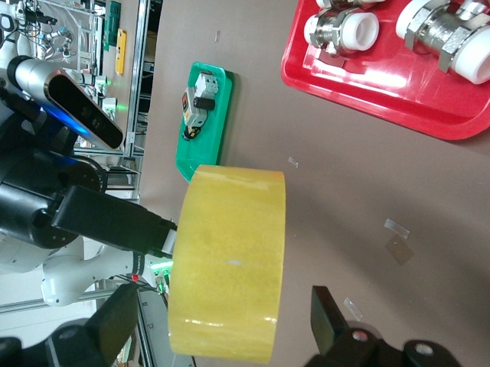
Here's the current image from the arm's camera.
Is the separation between the tape located at (230, 253) and the tool tip below 0.01 m?
nope
